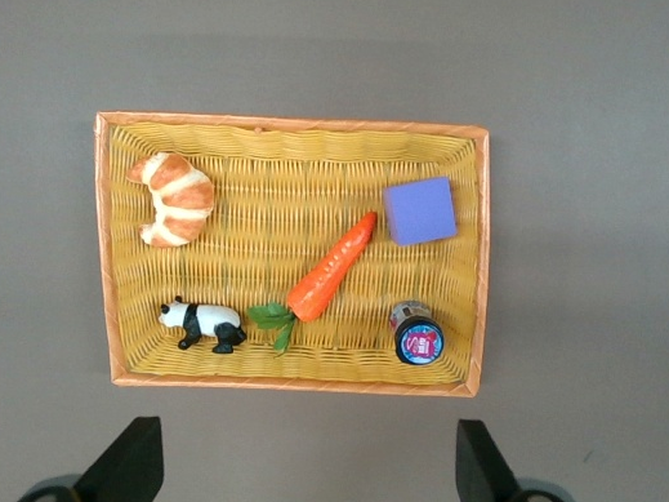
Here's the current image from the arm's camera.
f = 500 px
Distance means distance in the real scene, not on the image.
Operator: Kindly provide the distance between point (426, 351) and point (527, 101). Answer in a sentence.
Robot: The distance separating point (426, 351) and point (527, 101) is roughly 299 millimeters.
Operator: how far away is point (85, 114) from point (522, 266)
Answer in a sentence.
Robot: A string stretched from point (522, 266) to point (85, 114) would measure 522 millimeters.
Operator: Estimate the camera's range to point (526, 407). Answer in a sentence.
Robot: Looking through the camera, point (526, 407) is about 597 millimeters away.
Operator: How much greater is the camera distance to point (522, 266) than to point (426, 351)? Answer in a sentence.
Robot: The additional distance from the camera to point (522, 266), beyond point (426, 351), is 77 millimeters.
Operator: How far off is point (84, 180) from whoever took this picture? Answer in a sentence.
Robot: The estimated depth of point (84, 180) from the camera is 564 millimeters.
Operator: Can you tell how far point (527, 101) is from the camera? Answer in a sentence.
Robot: The estimated depth of point (527, 101) from the camera is 554 millimeters.
